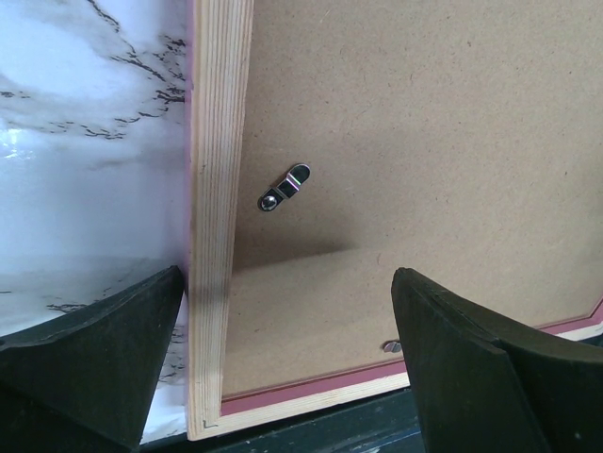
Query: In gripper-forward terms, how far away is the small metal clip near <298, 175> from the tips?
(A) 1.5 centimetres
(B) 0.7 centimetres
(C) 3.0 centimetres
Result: C
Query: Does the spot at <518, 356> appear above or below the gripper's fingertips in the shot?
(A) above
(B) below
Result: B
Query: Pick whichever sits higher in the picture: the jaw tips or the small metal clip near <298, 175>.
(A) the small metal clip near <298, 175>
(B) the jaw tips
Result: A
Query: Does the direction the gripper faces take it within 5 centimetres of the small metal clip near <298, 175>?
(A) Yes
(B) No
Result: A
